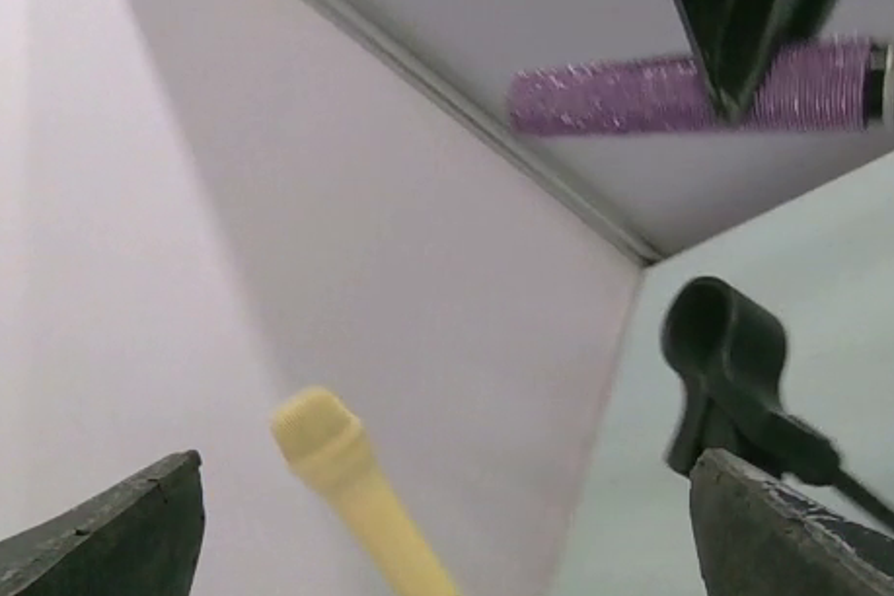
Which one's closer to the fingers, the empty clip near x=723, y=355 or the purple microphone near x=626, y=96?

the empty clip

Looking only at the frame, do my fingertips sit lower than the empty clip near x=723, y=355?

yes

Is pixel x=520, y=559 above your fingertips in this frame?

no

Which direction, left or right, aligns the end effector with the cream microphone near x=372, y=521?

left

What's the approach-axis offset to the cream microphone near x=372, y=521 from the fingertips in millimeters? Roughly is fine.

approx. 162 millimetres

